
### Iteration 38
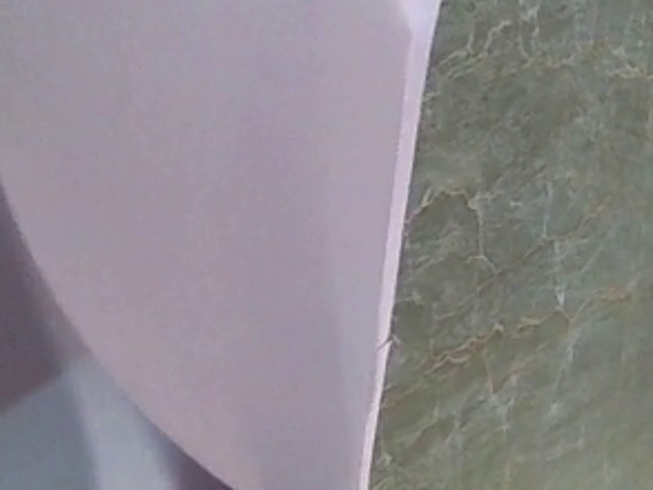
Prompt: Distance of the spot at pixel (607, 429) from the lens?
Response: Close to 25.1 centimetres.

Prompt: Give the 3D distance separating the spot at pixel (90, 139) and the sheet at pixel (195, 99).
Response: Somewhere around 1.6 centimetres.

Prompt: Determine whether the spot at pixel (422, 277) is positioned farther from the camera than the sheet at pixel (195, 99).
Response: yes

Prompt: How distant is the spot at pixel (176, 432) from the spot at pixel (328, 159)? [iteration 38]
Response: It's about 4.8 centimetres.

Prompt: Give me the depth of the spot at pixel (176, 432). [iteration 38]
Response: 12.9 centimetres or so.


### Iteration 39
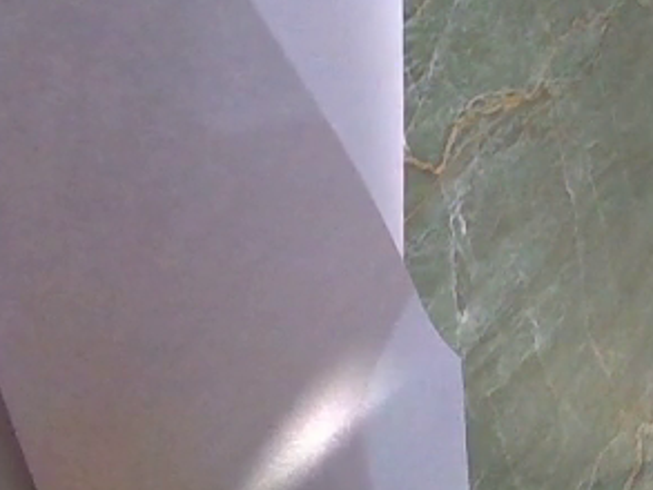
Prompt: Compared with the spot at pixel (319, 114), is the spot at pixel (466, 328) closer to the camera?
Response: no


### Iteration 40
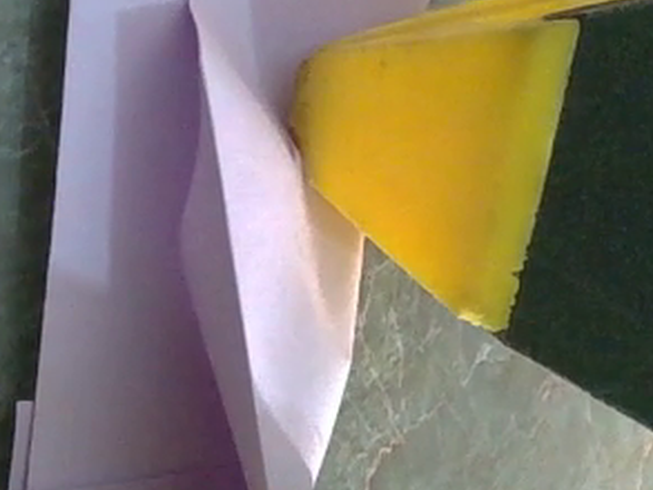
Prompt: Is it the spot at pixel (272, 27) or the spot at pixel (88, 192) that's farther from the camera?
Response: That would be the spot at pixel (272, 27).


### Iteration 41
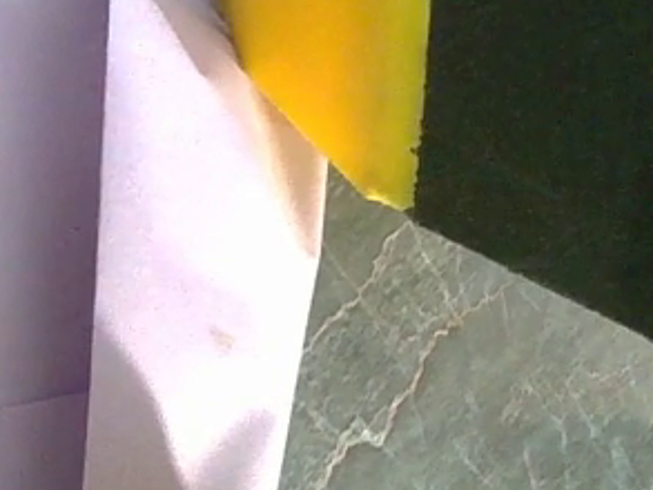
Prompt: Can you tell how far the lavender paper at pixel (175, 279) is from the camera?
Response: I'd estimate 10.2 centimetres.

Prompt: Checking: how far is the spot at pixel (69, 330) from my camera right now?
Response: The camera is 9.6 centimetres from the spot at pixel (69, 330).

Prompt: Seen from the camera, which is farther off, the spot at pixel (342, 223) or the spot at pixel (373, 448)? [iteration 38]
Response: I'd go with the spot at pixel (373, 448).


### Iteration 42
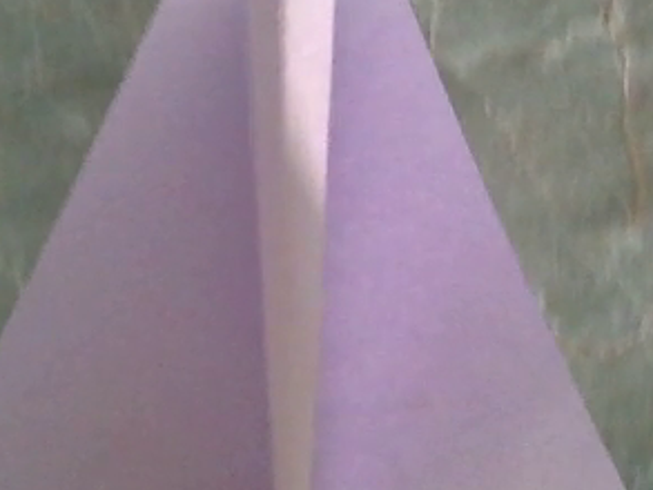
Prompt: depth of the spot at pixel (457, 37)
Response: Approximately 14.1 centimetres.

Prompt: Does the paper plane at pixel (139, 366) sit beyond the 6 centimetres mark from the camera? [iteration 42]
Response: yes

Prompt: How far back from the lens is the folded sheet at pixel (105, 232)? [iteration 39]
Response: 7.6 centimetres, roughly.

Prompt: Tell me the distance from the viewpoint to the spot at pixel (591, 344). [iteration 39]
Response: Looks like 16.4 centimetres.

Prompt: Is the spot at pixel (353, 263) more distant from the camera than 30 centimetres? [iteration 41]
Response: no

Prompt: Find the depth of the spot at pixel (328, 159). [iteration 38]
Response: 13.8 centimetres from the camera.

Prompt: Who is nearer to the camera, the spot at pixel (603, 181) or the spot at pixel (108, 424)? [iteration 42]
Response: The closer one is the spot at pixel (108, 424).

